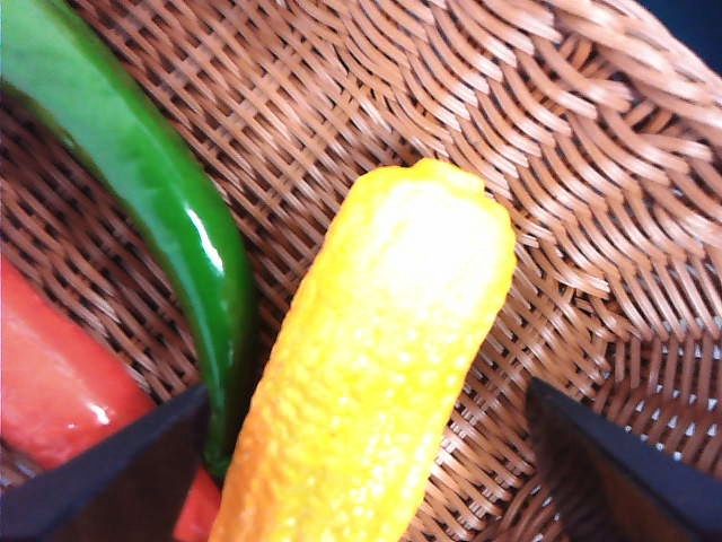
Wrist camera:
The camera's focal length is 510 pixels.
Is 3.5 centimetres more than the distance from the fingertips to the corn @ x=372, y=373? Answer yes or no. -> yes
